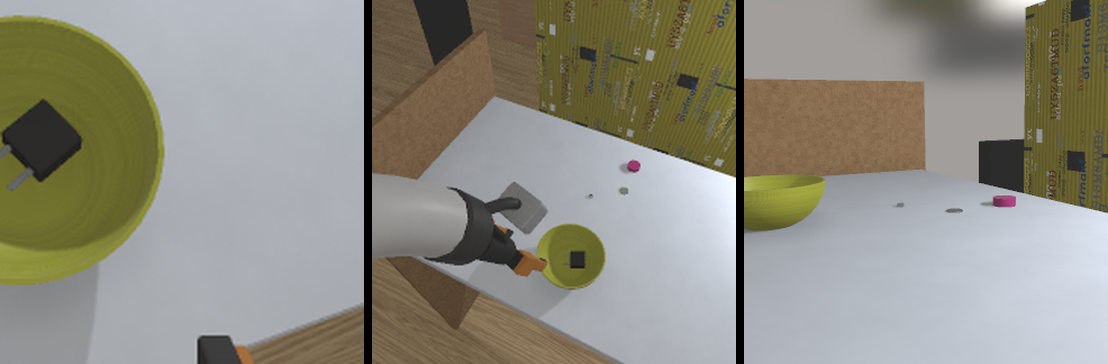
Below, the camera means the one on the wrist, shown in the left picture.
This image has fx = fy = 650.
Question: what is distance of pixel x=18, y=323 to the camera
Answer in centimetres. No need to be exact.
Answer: 36 centimetres

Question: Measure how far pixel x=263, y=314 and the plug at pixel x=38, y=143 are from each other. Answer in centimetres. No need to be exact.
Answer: 16 centimetres

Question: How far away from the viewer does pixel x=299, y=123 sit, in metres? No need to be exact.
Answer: 0.43 metres

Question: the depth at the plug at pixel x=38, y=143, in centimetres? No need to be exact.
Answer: 36 centimetres

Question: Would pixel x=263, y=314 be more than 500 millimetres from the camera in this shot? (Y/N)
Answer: N

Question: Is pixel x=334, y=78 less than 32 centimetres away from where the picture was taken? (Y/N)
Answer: N

